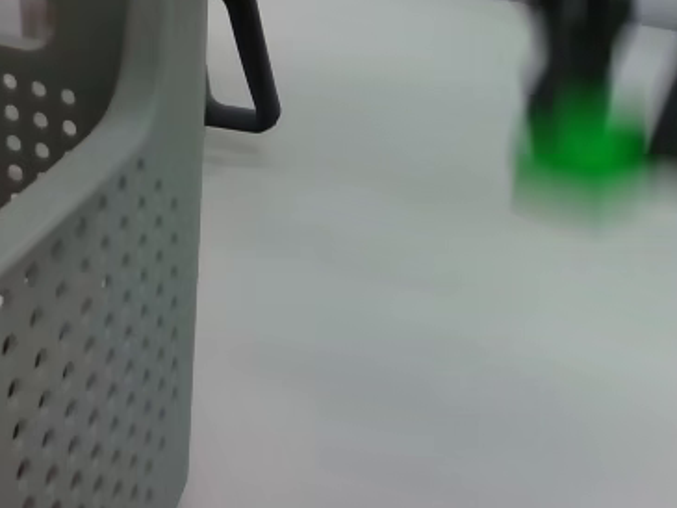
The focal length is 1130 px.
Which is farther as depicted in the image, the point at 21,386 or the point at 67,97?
the point at 67,97

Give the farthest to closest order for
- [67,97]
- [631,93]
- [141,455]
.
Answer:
[631,93] → [67,97] → [141,455]

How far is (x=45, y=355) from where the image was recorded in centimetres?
23.4

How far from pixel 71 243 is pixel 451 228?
322 mm

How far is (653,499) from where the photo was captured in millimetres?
385

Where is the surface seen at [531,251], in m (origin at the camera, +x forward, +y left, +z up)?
(0.525, -0.090, 0.001)

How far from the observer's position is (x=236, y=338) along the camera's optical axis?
450 millimetres

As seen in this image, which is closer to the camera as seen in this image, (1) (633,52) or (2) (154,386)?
(2) (154,386)

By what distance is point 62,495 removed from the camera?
10.05 inches

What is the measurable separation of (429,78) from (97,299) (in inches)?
18.67

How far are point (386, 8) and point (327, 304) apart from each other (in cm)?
39.2

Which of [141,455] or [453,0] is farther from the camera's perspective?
[453,0]

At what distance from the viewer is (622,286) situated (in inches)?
19.87

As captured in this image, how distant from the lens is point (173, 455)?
0.336 meters

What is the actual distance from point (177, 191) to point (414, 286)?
214 mm

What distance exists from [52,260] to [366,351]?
232mm

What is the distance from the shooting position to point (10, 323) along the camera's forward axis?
21.6 centimetres

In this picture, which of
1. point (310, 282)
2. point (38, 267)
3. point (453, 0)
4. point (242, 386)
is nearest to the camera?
point (38, 267)

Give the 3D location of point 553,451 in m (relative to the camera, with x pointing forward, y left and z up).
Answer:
(0.403, -0.077, -0.071)

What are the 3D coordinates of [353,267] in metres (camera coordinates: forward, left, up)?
(0.502, -0.007, -0.006)

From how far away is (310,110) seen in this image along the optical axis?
0.644 meters

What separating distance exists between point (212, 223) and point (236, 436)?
0.492ft

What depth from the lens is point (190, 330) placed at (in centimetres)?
32.8
